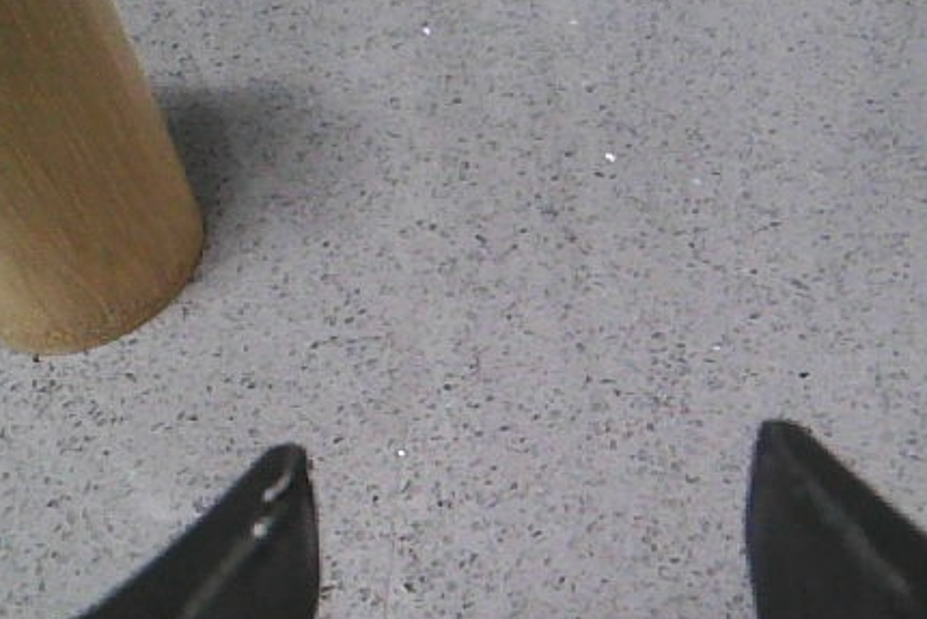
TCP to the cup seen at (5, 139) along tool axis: 6.1 inches
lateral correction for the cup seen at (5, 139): left
